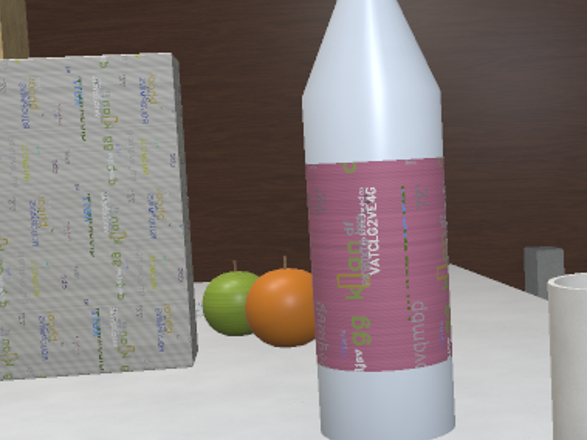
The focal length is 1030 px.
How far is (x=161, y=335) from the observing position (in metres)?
0.78

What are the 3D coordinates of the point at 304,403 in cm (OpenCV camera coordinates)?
(0.7, 11.5, 64.5)

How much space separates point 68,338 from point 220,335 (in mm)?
174

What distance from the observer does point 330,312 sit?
548mm

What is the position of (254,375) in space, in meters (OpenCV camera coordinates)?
(-0.028, 0.111, 0.738)

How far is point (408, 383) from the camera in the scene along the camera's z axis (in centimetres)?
53.8

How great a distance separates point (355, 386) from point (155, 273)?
27.6 centimetres

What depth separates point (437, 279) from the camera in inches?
21.50

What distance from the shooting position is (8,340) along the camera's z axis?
2.552 ft

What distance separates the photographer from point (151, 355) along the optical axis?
0.78 meters

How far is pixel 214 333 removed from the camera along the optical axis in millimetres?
929

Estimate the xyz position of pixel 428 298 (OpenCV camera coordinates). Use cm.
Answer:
(7.1, 4.1, 54.1)

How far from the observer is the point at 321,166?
54.4 cm

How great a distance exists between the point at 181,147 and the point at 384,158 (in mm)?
314

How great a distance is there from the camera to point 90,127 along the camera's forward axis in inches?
30.33
